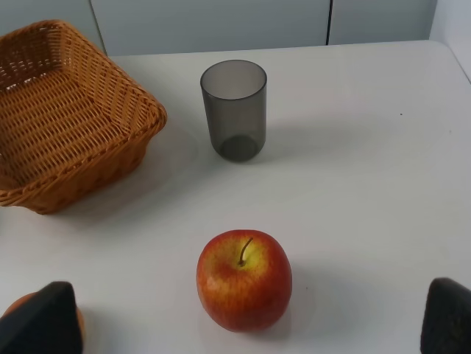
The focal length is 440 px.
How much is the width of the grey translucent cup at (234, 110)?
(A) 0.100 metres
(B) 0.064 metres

(B)

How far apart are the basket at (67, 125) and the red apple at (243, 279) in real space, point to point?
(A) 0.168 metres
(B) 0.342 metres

(B)

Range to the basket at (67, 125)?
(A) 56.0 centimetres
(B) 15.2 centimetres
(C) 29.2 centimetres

(A)

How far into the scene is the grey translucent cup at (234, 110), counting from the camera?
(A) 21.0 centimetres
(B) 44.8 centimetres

(B)

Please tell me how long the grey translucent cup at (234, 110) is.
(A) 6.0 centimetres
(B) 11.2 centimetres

(B)

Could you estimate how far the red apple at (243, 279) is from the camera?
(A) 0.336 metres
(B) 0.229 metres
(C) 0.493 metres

(A)

